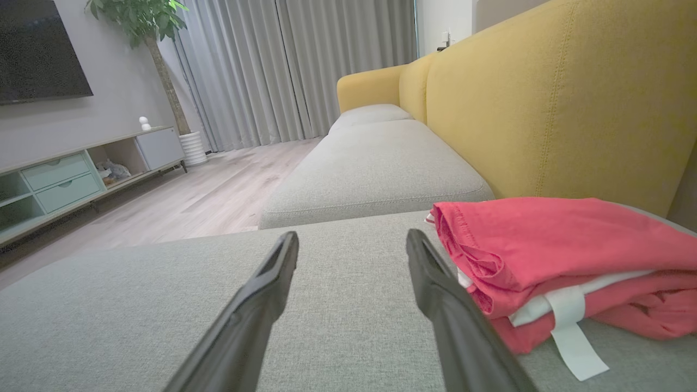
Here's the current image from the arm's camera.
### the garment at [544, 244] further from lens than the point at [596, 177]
No.

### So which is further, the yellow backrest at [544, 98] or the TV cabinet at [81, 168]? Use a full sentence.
Between the yellow backrest at [544, 98] and the TV cabinet at [81, 168], the greater distance from the camera belongs to the TV cabinet.

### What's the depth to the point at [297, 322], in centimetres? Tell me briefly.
The point at [297, 322] sits 23.6 centimetres from the camera.

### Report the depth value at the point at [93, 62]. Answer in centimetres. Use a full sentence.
Looking through the camera, the point at [93, 62] is about 222.0 centimetres away.

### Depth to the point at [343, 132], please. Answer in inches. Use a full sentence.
In camera coordinates, the point at [343, 132] has a depth of 51.2 inches.

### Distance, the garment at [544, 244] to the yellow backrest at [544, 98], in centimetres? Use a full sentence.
Between the garment at [544, 244] and the yellow backrest at [544, 98], the distance is 40.0 centimetres.

